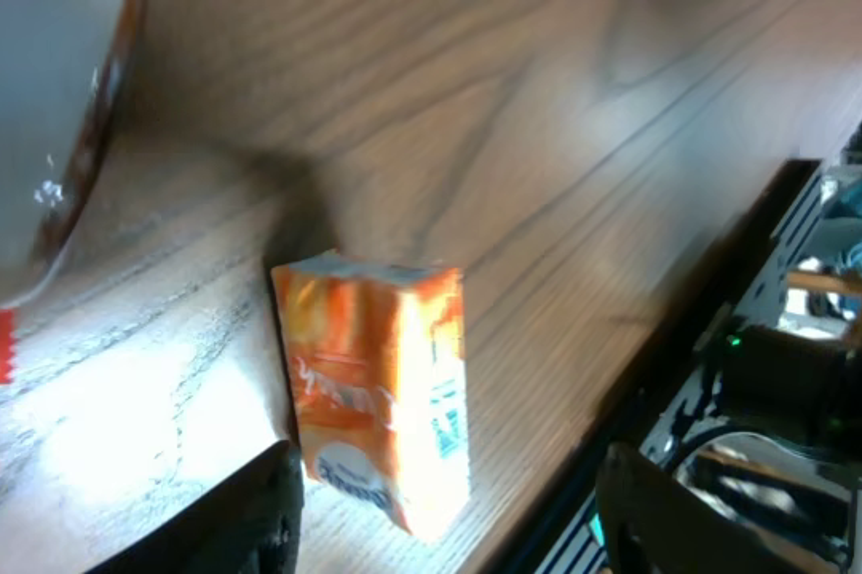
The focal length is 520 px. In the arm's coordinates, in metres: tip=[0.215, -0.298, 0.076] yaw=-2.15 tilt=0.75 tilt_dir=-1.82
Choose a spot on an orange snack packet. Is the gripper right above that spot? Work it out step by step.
Orange snack packet: at (369, 316)
Spot straight below the gripper: (259, 348)
Offset right in the image ≈ 0.010 m
Offset up in the image ≈ 0.019 m
Image right, in the arm's axes = (cos(yaw), sin(yaw)) = (cos(-2.15), sin(-2.15)) = (-0.547, -0.837)
Image up, in the arm's axes = (-sin(yaw), cos(yaw)) = (0.837, -0.547)
Move = offset right × image right + offset up × image up = 0.010 × (-0.547, -0.837) + 0.019 × (0.837, -0.547) = (0.010, -0.019) m
Goal = tip + move = (0.215, -0.298) + (0.010, -0.019) = (0.225, -0.317) m
Length of the move = √(0.010² + (-0.019)²) = 0.021 m
Lined up (within 0.02 m)? 0.021 ≥ 0.02, so no
